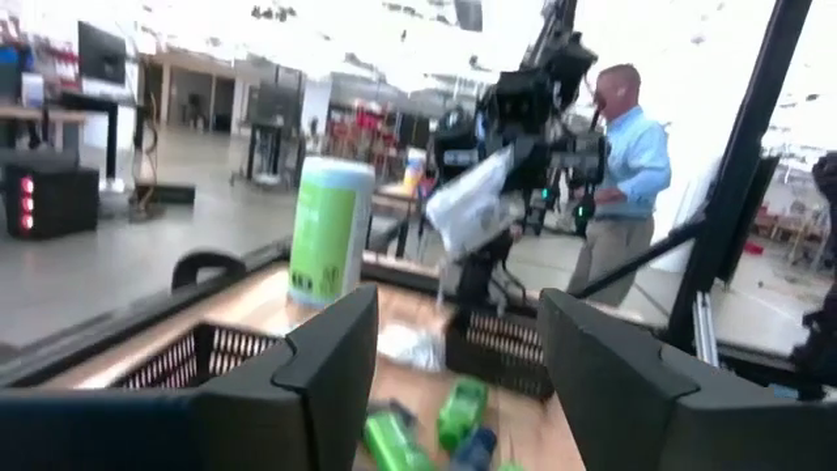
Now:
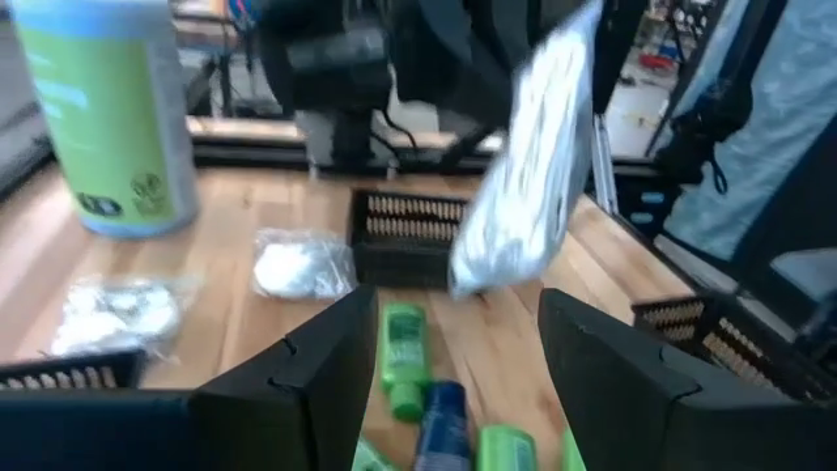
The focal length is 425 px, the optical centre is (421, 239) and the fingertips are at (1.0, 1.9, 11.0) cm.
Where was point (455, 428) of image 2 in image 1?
[478, 455]
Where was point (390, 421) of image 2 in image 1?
[436, 446]
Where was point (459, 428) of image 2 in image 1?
[481, 456]
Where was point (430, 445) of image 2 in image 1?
[457, 458]
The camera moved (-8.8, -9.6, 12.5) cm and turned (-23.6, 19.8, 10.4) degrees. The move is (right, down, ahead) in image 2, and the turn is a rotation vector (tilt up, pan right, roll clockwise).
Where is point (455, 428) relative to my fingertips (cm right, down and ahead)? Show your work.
Same point in image 1: (478, 455)
Lens distortion: small
Without the rotation = (478, 455) rotated by (23.6, -19.8, -10.4) degrees = (349, 264)
Shift in y = 264 - 428 = -164 px
Pixels from centre = 264 - 239 = 25 px
Depth = (focal length · move down - pixels from centre · move ahead) / shift = (425 · (-9.6) - 25 · 12.5) / (-164) = (-4080 - 312.5) / (-164) = -4392.5 / (-164) = 26.8 cm
Right of the camera = (x - centre x) · depth / focal length = (455 - 421) · 26.8 / 425 = 2.1 cm
Down from the camera = (y - centre y) · depth / focal length = (428 - 239) · 26.8 / 425 = 11.9 cm
Offset = (right, down, depth) - fingertips = (2.1, 11.9, 26.8) - (1.0, 1.9, 11.0) = (1.1, 10.0, 15.8) cm
Between the fingers? no
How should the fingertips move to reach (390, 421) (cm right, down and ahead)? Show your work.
Same point in image 1: (436, 446)
Lens distortion: small
Without the rotation = (436, 446) rotated by (23.6, -19.8, -10.4) degrees = (310, 267)
Shift in y = 267 - 421 = -154 px
Pixels from centre = 267 - 239 = 28 px
Depth = (focal length · move down - pixels from centre · move ahead) / shift = (425 · (-9.6) - 28 · 12.5) / (-154) = (-4080 - 350) / (-154) = -4430 / (-154) = 28.8 cm
Right of the camera = (x - centre x) · depth / focal length = (390 - 421) · 28.8 / 425 = -2.1 cm
Down from the camera = (y - centre y) · depth / focal length = (421 - 239) · 28.8 / 425 = 12.3 cm
Offset = (right, down, depth) - fingertips = (-2.1, 12.3, 28.8) - (1.0, 1.9, 11.0) = (-3.1, 10.4, 17.8) cm
Between the fingers? no
